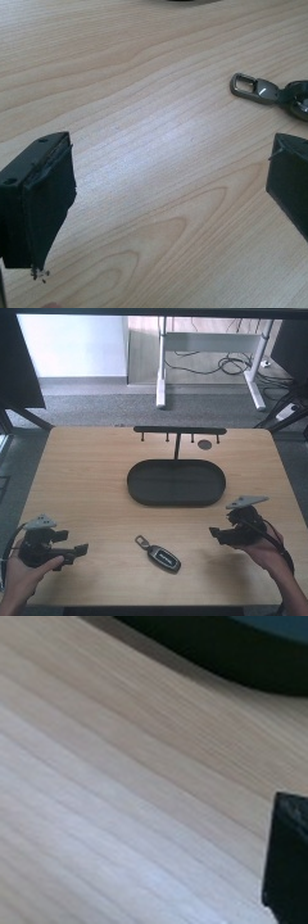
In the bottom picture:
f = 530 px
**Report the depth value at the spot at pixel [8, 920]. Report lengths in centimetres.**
About 15.9 centimetres from the camera.

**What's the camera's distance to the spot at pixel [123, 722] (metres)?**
It's roughly 0.193 metres from the lens.

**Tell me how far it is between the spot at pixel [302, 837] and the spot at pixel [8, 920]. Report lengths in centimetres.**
That's roughly 10.4 centimetres.

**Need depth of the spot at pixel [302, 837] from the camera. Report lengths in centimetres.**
9.0 centimetres.

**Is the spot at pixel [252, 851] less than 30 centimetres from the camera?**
Yes.

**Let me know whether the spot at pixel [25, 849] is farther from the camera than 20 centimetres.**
No.

